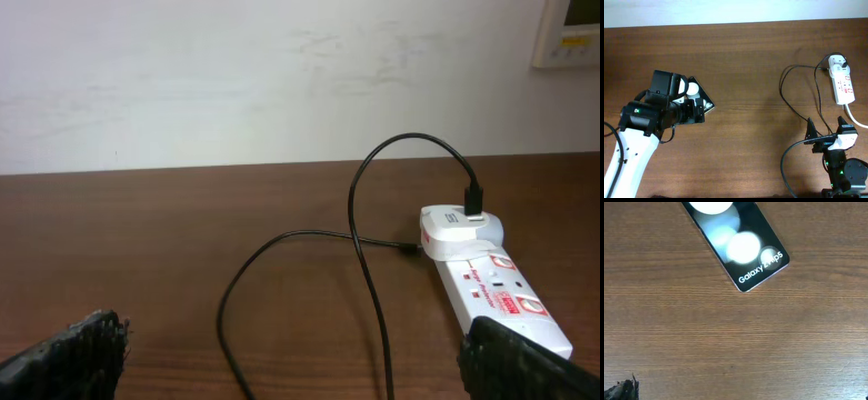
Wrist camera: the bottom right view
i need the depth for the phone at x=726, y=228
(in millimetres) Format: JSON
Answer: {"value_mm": 281}
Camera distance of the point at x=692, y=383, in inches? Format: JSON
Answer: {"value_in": 11.3}
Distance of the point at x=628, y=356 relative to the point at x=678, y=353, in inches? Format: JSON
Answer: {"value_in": 2.2}
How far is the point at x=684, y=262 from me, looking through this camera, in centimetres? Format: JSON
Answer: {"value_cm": 28.7}
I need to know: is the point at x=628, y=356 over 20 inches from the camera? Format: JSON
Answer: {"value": false}
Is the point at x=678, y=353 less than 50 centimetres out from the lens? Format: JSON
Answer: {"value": true}
